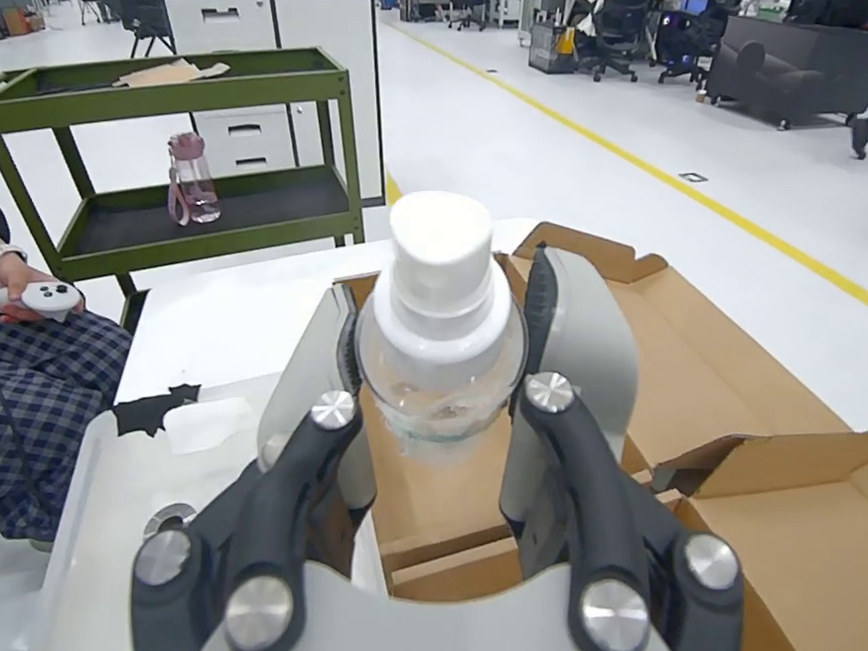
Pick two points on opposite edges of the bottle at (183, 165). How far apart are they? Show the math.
True span ≈ 21.0 cm
Edges: (176, 135), (197, 221)
Span in pixels = √((197 - 176)² + (221 - 135)²) = 89 px
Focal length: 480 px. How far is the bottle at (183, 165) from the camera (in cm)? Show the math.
Distance = focal length · true span / span in pixels = 480 · 21.0 / 89 = 113.3 cm
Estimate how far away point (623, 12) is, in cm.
387.2
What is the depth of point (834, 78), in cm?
307.3
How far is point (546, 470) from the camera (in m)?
0.085
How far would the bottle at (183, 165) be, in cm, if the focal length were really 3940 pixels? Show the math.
Distance = focal length · true span / span in pixels = 3940 · 21.0 / 89 = 929.7 cm
